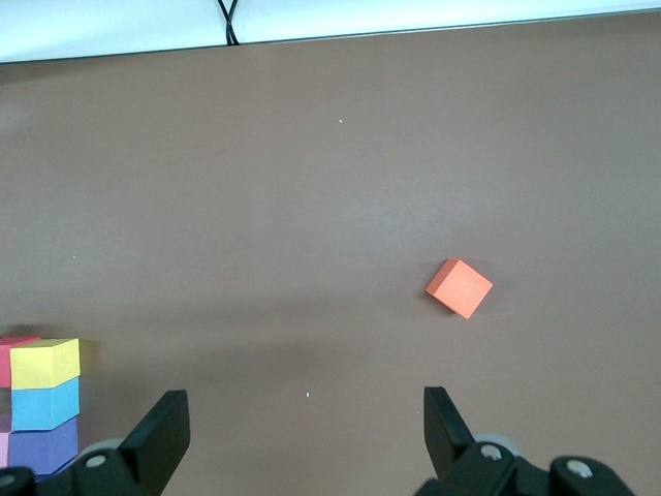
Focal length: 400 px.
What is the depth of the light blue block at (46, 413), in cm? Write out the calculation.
Real size ≈ 6.0 cm
Endpoints: (42, 388), (49, 429)
Size in the image = √((49 − 42)² + (429 − 388)²) = 42 px
Distance from the camera = focal length × real size ÷ size in the image = 400 × 6.0 ÷ 42 = 57.1 cm
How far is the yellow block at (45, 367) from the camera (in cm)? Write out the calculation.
Real size ≈ 7.2 cm
Endpoints: (44, 339), (46, 387)
Size in the image = √((46 − 44)² + (387 − 339)²) = 48 px
Distance from the camera = focal length × real size ÷ size in the image = 400 × 7.2 ÷ 48 = 60.0 cm
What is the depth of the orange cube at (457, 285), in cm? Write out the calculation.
Real size ≈ 7.0 cm
Endpoints: (439, 272), (480, 302)
Size in the image = √((480 − 439)² + (302 − 272)²) = 51 px
Distance from the camera = focal length × real size ÷ size in the image = 400 × 7.0 ÷ 51 = 54.9 cm
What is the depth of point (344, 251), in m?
0.623
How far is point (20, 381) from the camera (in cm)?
57.7
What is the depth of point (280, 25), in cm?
61.5
